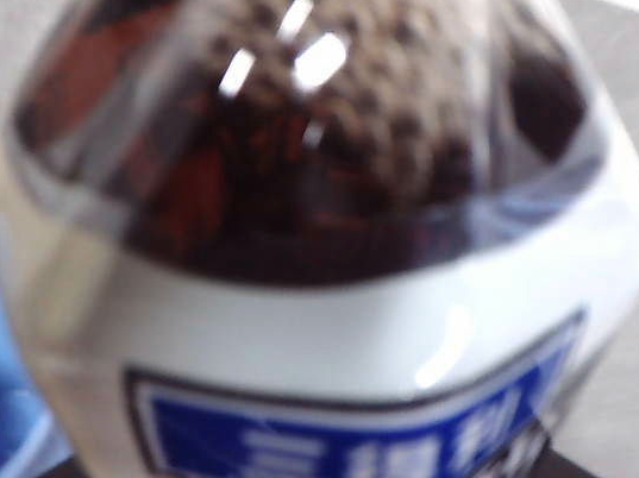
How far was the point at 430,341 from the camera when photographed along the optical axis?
15.0 centimetres

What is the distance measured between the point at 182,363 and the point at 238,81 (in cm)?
9.7

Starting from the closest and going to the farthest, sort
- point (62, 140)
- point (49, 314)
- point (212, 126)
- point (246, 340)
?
point (246, 340) < point (49, 314) < point (212, 126) < point (62, 140)

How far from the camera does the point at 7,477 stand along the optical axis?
0.447ft

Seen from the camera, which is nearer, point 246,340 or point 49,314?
point 246,340

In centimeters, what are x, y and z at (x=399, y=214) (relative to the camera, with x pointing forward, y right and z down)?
(18.0, 2.7, -0.8)

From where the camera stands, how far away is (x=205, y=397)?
0.10 metres

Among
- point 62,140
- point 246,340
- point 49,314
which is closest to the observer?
point 246,340

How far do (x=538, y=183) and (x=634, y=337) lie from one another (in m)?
0.16

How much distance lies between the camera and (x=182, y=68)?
18.0 cm

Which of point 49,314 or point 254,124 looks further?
point 254,124

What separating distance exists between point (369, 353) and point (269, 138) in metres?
0.08

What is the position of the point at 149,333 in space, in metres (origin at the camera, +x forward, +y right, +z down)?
(0.130, -0.042, 0.023)

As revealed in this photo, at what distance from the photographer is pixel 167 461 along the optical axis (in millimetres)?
88

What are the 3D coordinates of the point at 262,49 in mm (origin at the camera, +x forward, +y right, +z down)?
(177, -19, -62)

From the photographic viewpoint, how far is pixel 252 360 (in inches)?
4.35

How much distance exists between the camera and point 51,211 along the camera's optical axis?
181mm

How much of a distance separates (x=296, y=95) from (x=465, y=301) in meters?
0.09

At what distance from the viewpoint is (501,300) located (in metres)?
0.17

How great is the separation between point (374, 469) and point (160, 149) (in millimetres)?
127

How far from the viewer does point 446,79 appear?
213mm

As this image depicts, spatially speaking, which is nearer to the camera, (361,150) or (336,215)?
(336,215)

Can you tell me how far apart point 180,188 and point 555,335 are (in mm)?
127
